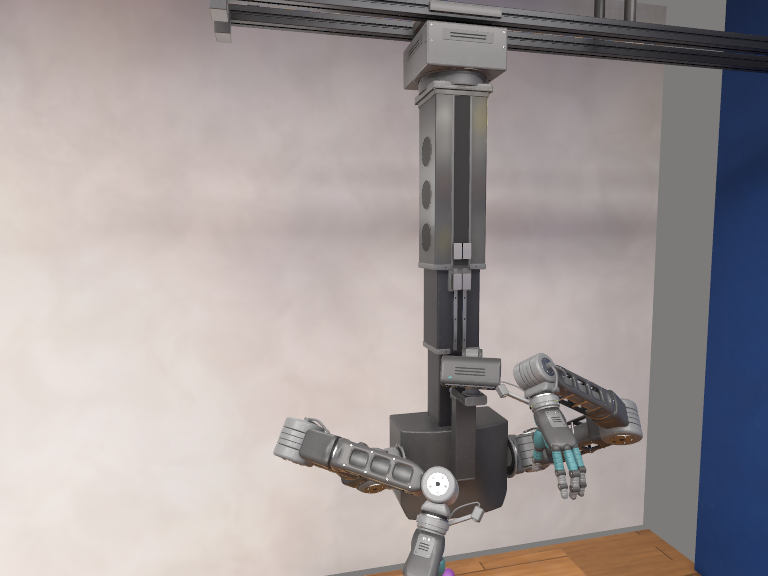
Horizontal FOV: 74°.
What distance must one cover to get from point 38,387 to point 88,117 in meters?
1.279

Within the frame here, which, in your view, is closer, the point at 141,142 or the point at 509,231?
the point at 141,142

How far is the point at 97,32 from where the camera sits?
2.292 meters

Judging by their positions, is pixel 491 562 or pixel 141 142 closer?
pixel 491 562

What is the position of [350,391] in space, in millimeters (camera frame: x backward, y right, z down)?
(-2726, -181, 559)

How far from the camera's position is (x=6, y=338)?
91.33 inches

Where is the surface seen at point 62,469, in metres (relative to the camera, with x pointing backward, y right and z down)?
(-2.426, -1.546, 0.873)

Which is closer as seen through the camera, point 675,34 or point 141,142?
point 675,34

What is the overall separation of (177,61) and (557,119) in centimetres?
202.0

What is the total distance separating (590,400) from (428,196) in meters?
0.672

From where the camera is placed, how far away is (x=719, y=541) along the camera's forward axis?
8.714 ft

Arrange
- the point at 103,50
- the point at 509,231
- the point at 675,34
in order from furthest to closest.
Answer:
the point at 509,231 > the point at 103,50 > the point at 675,34

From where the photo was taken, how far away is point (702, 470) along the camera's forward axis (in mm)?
2748

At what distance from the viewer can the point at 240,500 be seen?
8.665 feet

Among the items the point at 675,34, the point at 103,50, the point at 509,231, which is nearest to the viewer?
the point at 675,34

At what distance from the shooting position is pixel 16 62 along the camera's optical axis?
223.0 cm

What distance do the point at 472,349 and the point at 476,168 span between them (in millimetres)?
491

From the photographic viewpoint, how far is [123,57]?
2326 mm

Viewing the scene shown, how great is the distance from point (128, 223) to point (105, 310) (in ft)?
1.409

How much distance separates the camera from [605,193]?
298.0cm

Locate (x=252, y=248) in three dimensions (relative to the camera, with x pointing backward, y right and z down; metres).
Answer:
(-2.538, -0.661, -0.199)

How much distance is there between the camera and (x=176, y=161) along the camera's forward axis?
2.419 meters

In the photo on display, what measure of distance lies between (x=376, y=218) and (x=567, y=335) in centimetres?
134.9
